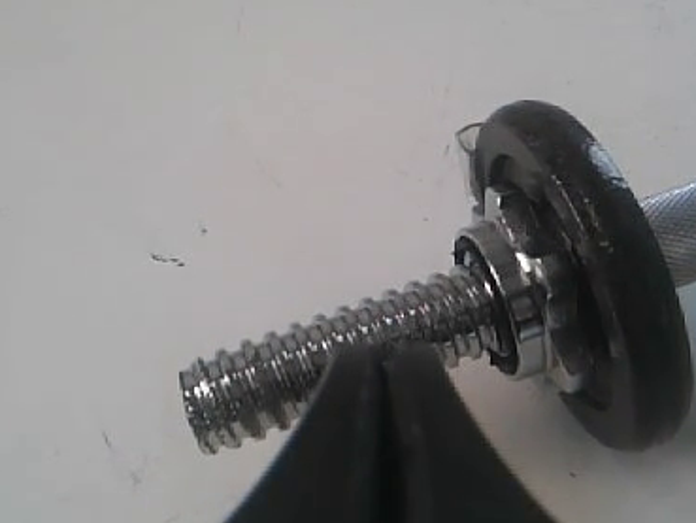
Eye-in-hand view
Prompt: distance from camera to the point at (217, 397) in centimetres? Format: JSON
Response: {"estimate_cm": 20.9}

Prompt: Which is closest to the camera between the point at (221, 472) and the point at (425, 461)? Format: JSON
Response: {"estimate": "point at (425, 461)"}

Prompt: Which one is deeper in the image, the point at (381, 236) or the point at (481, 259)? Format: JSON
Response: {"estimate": "point at (381, 236)"}

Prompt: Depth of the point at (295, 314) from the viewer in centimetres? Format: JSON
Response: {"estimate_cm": 28.9}

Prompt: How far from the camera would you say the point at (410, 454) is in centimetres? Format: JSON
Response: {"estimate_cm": 9.1}

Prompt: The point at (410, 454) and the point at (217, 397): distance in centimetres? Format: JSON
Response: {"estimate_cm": 12.3}

